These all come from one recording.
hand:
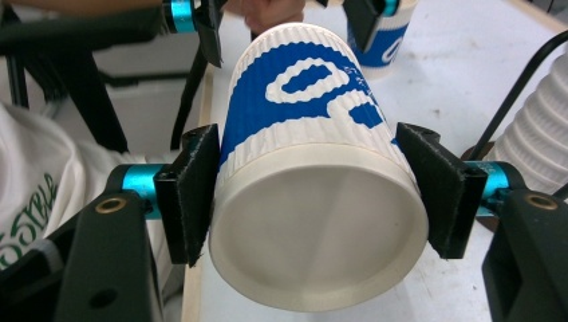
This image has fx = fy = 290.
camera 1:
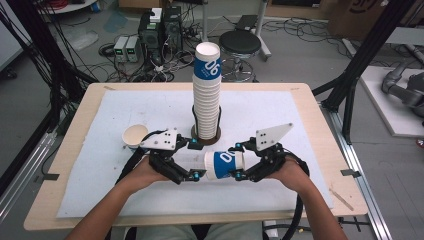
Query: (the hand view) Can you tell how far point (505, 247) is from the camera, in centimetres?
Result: 6.6
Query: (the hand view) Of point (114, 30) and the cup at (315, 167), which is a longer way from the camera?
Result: point (114, 30)
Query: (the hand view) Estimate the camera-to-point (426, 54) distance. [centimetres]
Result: 40.8
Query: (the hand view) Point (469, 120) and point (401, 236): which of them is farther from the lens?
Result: point (469, 120)
